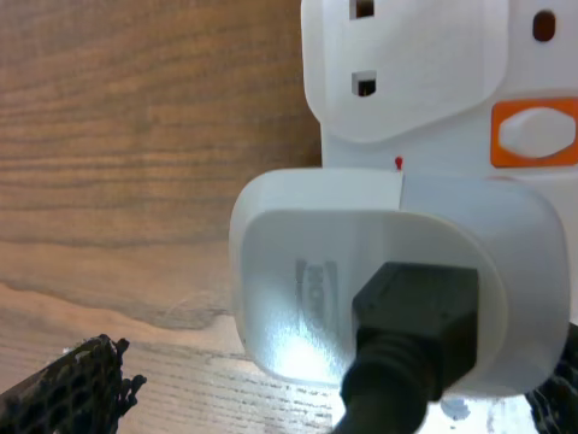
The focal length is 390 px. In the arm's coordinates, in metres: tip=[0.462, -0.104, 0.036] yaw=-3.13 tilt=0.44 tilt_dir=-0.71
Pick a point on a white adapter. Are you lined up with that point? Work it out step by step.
White adapter: at (452, 82)
Going straight down, the gripper lands at: (299, 358)
Gap right in the picture: about 0.031 m
Gap up in the picture: about 0.066 m
Picture right, in the arm's axes = (cos(yaw), sin(yaw)) = (cos(-3.13), sin(-3.13)) = (-1.000, -0.012)
Picture up, in the arm's axes = (-sin(yaw), cos(yaw)) = (0.012, -1.000)
Move = gap right * picture right + gap up * picture up = 0.031 * (-1.000, -0.012) + 0.066 * (0.012, -1.000) = (-0.030, -0.066) m
Goal = tip + move = (0.462, -0.104) + (-0.030, -0.066) = (0.432, -0.170) m
Distance to move = sqrt((-0.030)^2 + (-0.066)^2) = 0.072 m
Lined up (within 0.02 m)? 0.072 >= 0.02, so no
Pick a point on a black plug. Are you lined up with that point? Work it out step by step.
Black plug: at (414, 305)
Going straight down, the gripper lands at: (299, 358)
Gap right in the picture: about 0.027 m
Gap up in the picture: about 0.029 m
Picture right, in the arm's axes = (cos(yaw), sin(yaw)) = (cos(-3.13), sin(-3.13)) = (-1.000, -0.012)
Picture up, in the arm's axes = (-sin(yaw), cos(yaw)) = (0.012, -1.000)
Move = gap right * picture right + gap up * picture up = 0.027 * (-1.000, -0.012) + 0.029 * (0.012, -1.000) = (-0.027, -0.029) m
Goal = tip + move = (0.462, -0.104) + (-0.027, -0.029) = (0.435, -0.133) m
Distance to move = sqrt((-0.027)^2 + (-0.029)^2) = 0.040 m
Lined up (within 0.02 m)? 0.040 >= 0.02, so no
